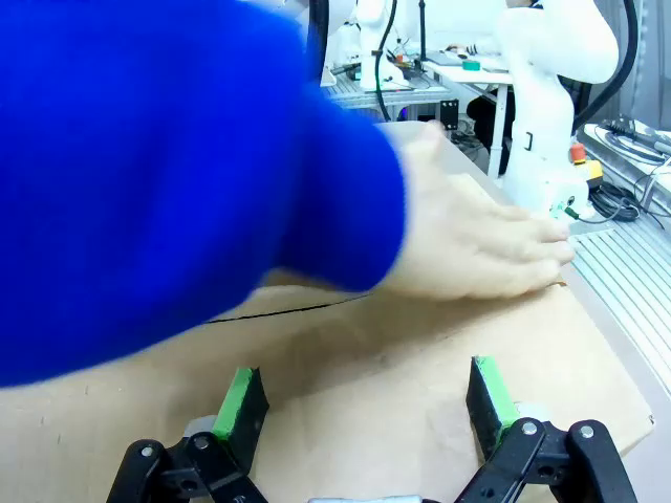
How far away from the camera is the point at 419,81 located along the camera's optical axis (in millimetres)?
1619

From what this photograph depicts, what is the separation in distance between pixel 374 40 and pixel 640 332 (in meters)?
1.49

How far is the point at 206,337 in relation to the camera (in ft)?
1.00

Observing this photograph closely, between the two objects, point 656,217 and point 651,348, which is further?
point 656,217

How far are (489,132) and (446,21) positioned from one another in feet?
3.86

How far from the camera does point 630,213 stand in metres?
0.65

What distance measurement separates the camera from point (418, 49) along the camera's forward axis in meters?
2.00

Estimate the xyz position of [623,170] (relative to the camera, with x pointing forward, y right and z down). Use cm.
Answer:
(71.8, 69.8, -21.1)

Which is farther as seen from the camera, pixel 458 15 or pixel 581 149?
pixel 458 15

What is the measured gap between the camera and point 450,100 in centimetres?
149.8

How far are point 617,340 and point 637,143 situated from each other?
2.567 ft

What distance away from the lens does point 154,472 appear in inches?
3.83

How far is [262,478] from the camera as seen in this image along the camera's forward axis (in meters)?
0.21

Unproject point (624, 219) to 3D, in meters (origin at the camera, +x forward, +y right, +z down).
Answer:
(0.647, 0.620, -0.081)

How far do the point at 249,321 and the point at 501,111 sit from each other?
1735 mm

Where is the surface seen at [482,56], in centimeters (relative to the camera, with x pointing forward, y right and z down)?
(185.6, 84.4, -115.2)

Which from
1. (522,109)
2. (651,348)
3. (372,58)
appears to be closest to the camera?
(651,348)

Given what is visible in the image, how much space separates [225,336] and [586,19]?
0.60 meters

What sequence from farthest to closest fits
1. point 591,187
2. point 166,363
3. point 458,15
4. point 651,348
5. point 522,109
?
point 458,15 → point 591,187 → point 522,109 → point 651,348 → point 166,363

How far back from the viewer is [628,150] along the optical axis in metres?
0.70

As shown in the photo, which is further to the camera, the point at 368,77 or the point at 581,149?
the point at 368,77

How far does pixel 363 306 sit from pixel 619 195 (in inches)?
29.40

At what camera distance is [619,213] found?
649 millimetres
